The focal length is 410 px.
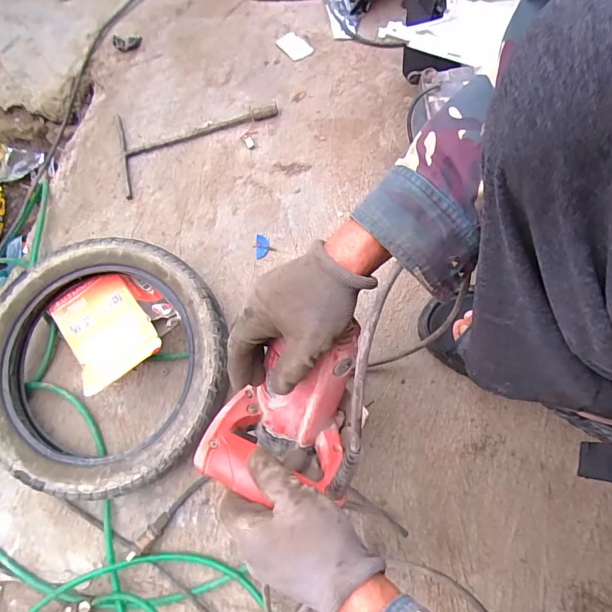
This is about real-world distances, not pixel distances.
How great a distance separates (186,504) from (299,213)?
442mm

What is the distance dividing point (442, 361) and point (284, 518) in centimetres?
30.9

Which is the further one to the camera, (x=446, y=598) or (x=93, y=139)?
(x=93, y=139)

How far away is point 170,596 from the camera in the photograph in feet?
1.71

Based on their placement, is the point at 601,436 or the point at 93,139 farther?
the point at 93,139

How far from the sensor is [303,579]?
0.29 metres

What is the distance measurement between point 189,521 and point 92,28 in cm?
87.7

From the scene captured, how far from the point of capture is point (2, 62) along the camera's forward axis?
825 millimetres

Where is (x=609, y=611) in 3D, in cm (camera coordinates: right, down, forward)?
(33.0, 33.2, 44.7)

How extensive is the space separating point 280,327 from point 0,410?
43.8 cm

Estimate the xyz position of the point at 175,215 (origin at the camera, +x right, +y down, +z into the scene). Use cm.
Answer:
(-21.2, -14.6, 66.5)

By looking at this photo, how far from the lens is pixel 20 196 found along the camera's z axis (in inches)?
34.29

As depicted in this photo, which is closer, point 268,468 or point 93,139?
point 268,468

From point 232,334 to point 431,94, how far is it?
0.40 meters

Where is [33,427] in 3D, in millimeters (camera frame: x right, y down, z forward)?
(-361, 160, 543)

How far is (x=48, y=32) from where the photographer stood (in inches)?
31.18

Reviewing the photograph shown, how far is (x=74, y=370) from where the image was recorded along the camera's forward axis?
60.2cm

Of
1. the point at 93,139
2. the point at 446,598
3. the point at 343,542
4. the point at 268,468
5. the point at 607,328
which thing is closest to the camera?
the point at 607,328

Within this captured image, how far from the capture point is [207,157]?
693 millimetres

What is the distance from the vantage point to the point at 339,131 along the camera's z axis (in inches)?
26.55

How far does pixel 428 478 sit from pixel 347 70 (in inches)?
25.60

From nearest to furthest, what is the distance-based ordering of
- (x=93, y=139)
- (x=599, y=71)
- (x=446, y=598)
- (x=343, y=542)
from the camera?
(x=599, y=71) → (x=343, y=542) → (x=446, y=598) → (x=93, y=139)

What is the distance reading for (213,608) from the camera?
0.51 metres
